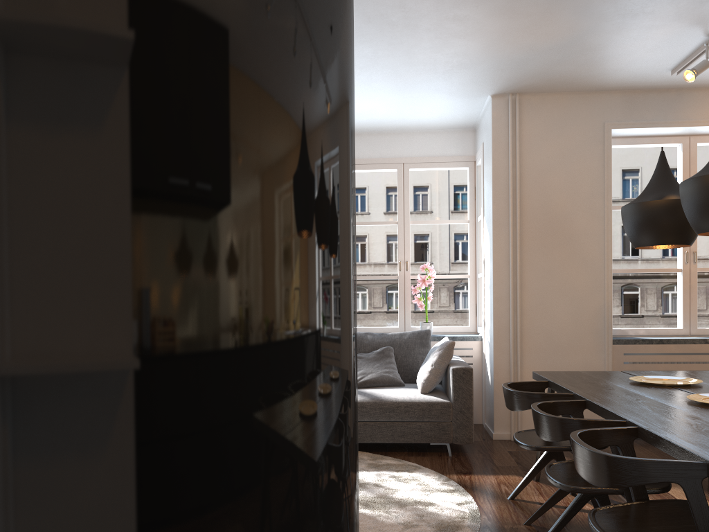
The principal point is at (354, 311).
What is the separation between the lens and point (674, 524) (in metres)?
1.98

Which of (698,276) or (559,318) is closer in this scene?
(559,318)

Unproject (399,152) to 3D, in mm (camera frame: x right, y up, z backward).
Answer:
(434, 1548, -5951)

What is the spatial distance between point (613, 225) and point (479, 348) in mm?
48217

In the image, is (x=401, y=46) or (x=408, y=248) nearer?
(x=401, y=46)

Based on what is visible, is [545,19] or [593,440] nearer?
[593,440]

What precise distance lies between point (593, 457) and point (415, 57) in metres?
3.17

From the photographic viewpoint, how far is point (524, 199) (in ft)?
16.2

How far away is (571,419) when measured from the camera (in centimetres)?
239

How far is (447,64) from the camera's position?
4.28 meters

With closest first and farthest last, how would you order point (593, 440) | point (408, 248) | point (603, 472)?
point (603, 472) → point (593, 440) → point (408, 248)

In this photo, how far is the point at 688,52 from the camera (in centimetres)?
413

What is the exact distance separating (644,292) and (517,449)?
48.4 meters

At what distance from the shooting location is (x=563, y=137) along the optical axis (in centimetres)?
492

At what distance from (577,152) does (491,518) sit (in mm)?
3107

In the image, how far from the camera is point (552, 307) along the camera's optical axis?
4944 mm

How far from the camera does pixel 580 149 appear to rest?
16.1 feet

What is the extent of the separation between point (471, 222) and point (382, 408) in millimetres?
2321

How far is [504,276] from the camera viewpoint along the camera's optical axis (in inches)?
196

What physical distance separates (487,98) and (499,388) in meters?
2.38

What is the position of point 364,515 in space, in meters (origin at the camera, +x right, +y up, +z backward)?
(0.05, -1.07, -3.21)

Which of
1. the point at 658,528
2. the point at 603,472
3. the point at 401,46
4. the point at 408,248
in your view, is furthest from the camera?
the point at 408,248

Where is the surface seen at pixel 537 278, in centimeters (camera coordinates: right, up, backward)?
(148, 27, -495)
